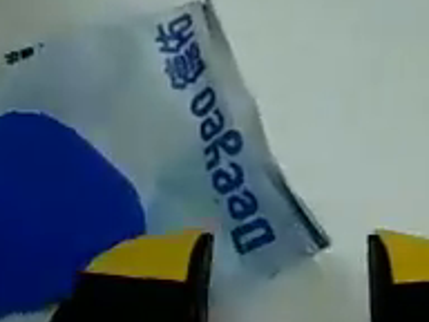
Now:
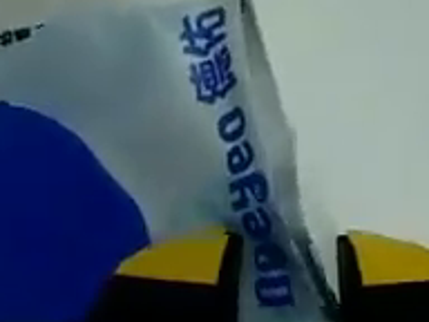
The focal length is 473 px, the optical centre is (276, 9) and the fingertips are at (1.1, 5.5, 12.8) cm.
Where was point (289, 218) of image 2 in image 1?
[255, 169]
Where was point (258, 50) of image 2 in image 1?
[220, 41]
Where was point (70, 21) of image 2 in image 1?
[64, 37]
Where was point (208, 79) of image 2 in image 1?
[181, 69]
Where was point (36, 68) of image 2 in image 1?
[38, 79]
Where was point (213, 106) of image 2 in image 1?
[186, 90]
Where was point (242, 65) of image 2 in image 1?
[209, 54]
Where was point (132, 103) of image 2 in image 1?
[120, 98]
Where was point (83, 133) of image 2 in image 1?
[82, 129]
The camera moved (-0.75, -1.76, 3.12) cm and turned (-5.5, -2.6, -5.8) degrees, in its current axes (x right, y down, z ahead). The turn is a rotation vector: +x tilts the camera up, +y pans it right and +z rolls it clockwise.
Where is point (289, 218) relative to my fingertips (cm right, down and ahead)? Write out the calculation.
Same point in image 1: (255, 169)
Lens distortion: noticeable, but triangulation still works here
With the camera's turn undone = (255, 169) rotated by (5.5, 2.6, 5.8) degrees = (263, 118)
Parallax in y = 118 - 218 = -100 px
Pixels from centre = 118 - 9 = 109 px
Depth = (focal length · move down - pixels from centre · move ahead) / parallax = (473 · (-1.76) - 109 · 3.12) / (-100) = (-832.48 - 340.08) / (-100) = -1172.56 / (-100) = 11.7 cm
Right of the camera ≈ 0.3 cm
Down from the camera ≈ 5.5 cm
From the fingertips = (right, down, depth) - fingertips = (0.3, 5.5, 11.7) - (1.1, 5.5, 12.8) = (-0.8, 0.0, -1.1) cm
If I closed now, would that point be between the fingertips? yes
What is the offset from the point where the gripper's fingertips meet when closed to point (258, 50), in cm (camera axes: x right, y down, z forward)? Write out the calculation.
Same point in image 1: (220, 41)
Lens distortion: small
With the camera's turn undone = (220, 41) rotated by (5.5, 2.6, 5.8) degrees = (241, -9)
Parallax in y = -9 - 50 = -59 px
Pixels from centre = -9 - 9 = -18 px
Depth = (focal length · move down - pixels from centre · move ahead) / parallax = (473 · (-1.76) - (-18) · 3.12) / (-59) = (-832.48 - (-56.16)) / (-59) = -776.32 / (-59) = 13.2 cm
Right of the camera = (x - centre x) · depth / focal length = (258 - 276) · 13.2 / 473 = -0.5 cm
Down from the camera = (y - centre y) · depth / focal length = (50 - 9) · 13.2 / 473 = 1.1 cm
From the fingertips = (right, down, depth) - fingertips = (-0.5, 1.1, 13.2) - (1.1, 5.5, 12.8) = (-1.6, -4.4, 0.4) cm
If I closed now, would that point be between the fingertips? no
